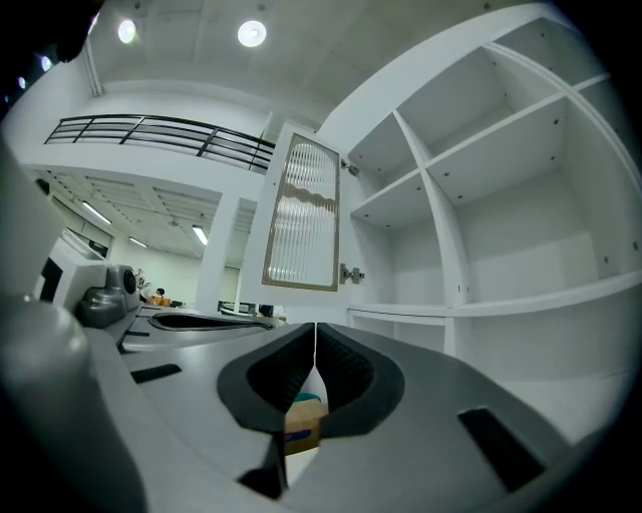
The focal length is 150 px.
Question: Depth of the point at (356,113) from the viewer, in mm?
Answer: 1083 millimetres.

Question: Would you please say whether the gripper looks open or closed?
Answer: Nearly closed

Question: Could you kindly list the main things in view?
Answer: White shelves, a glass-panelled cabinet door, a black railing, a robot gripper

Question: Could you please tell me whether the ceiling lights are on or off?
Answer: The ceiling lights are on.

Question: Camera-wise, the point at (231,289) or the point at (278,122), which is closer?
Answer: The point at (278,122), by the look of it.

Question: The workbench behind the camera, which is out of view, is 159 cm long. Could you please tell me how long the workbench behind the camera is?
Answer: The workbench behind the camera is 159 cm long.

